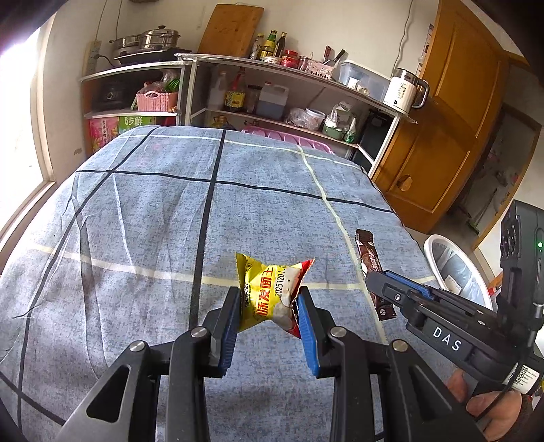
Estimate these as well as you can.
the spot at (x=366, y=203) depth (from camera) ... 34.0 cm
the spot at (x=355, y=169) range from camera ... 44.1 cm
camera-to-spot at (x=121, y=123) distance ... 82.9 cm
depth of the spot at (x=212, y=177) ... 28.2 cm
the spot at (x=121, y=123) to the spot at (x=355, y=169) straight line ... 121.4 cm
